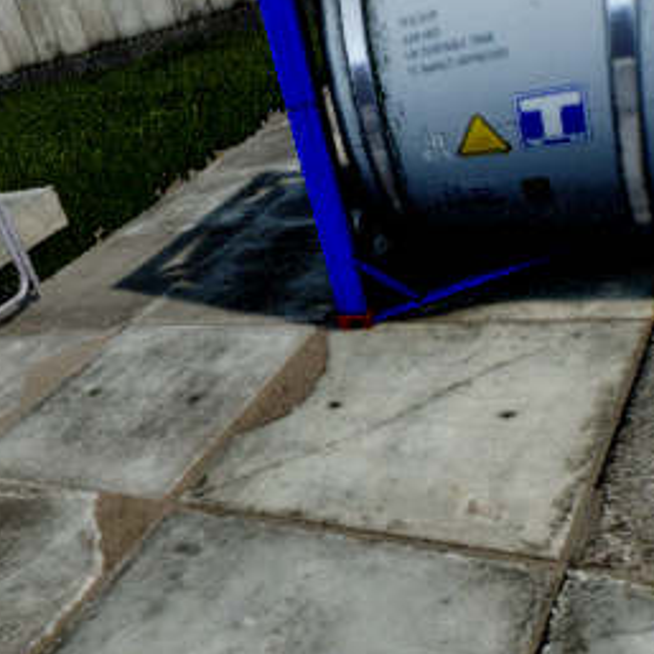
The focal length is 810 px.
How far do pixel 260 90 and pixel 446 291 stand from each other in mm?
10382

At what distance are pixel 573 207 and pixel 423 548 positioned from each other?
224cm

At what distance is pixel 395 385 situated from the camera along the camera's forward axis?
486cm

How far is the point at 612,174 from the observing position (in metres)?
4.58

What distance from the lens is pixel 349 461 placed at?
4.27 m

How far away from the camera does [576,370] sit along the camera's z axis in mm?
4560

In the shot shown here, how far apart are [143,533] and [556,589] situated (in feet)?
6.74

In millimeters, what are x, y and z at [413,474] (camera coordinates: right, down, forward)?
(407, 746, 4053)

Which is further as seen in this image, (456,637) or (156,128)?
(156,128)

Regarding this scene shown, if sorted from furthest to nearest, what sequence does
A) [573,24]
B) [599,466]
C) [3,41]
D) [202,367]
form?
[3,41] > [202,367] > [573,24] > [599,466]

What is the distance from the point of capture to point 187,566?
12.4 feet

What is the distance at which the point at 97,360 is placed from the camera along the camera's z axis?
627 centimetres

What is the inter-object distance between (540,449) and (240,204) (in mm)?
5732

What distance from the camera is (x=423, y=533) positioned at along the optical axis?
365 centimetres

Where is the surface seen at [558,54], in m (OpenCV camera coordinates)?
(1.08, -1.29, 4.31)

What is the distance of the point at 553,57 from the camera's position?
4.32m

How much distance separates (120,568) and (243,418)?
1329 mm

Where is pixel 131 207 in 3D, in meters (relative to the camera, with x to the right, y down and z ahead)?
(-2.50, -1.46, 10.21)

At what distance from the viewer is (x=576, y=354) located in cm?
470

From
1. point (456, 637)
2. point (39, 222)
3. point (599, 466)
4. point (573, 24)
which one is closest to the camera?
point (456, 637)

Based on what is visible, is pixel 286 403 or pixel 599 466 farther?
pixel 286 403

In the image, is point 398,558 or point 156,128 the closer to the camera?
point 398,558

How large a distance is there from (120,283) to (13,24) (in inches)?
917
